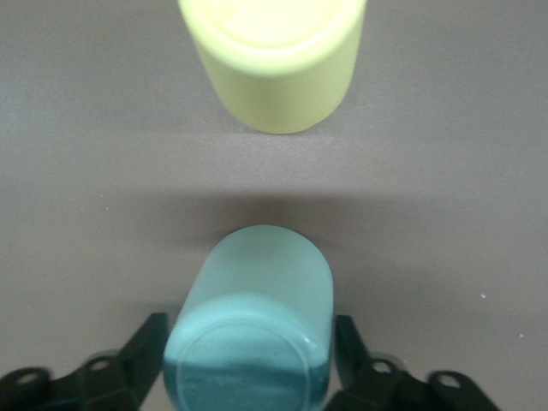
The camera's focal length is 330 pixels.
**what is distance of pixel [0, 284] to the camera
Roughly is fine. Say it as you would aloud.**
twenty centimetres

**Guess how far pixel [145, 304] is from the lens. Roughly is fine. Say it as you would aloud.**
nineteen centimetres

**I'd like the distance from the camera to pixel [419, 132]. Roughly is fine. Say it as you would aloud.**
seventeen centimetres

**What is the depth value of pixel [122, 173]? Roughly is fine. Say it as you would aloud.**
eighteen centimetres

**What distance separates pixel [484, 62] from the camera? Roughly is fine. Say it as you would aloud.**
seventeen centimetres

**Depth to pixel [101, 264], please. Roughly is fine. Say it as you would aloud.**
nineteen centimetres

**For this image, determine the depth of pixel [402, 225]. Roughly is fine. Say it as you would aloud.**
eighteen centimetres

